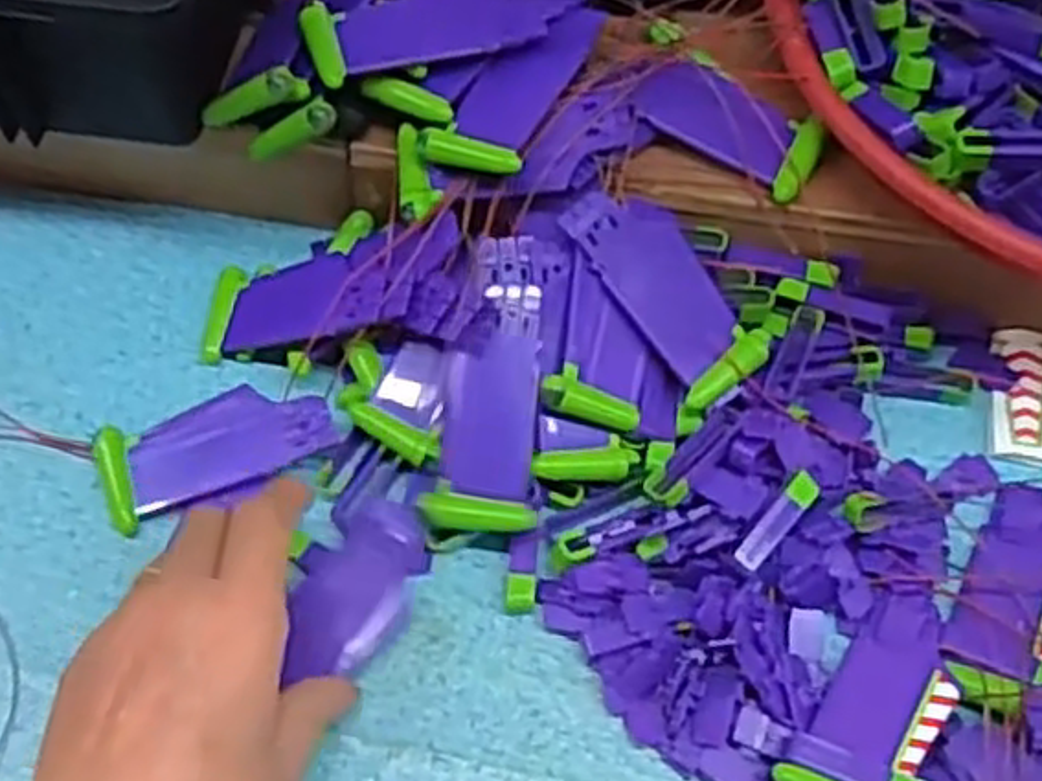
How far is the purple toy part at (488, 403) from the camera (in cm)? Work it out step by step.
Edge pixels: (485, 239), (481, 534)
True size ≈ 10.8 cm
Size in the image = √((485 − 481)² + (534 − 239)²) = 295 px
Focal length ≈ 1170 px
Depth = focal length × true size ÷ size in the image = 1170 × 10.8 ÷ 295 = 42.8 cm
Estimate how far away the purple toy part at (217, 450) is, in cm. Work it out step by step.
Edge pixels: (104, 496), (329, 405)
True size ≈ 9.3 cm
Size in the image = √((329 − 104)² + (496 − 405)²) = 243 px
Depth = focal length × true size ÷ size in the image = 1170 × 9.3 ÷ 243 = 44.8 cm
